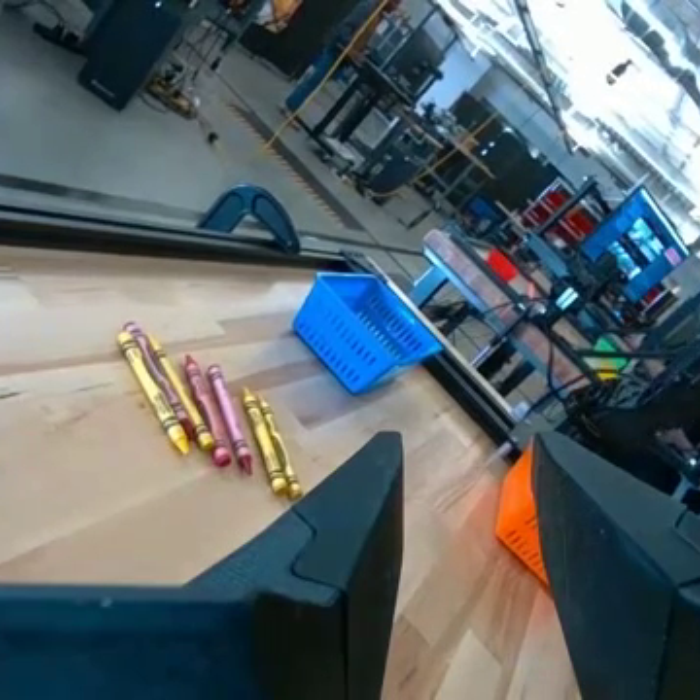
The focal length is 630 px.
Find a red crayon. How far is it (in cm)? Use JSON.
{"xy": [212, 370], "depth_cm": 42.1}
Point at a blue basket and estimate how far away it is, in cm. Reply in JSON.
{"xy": [356, 323], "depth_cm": 54.7}
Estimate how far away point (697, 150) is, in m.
4.142
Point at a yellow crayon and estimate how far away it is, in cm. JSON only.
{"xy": [127, 341], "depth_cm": 38.0}
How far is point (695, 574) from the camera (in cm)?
6.0
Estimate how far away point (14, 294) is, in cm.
34.6
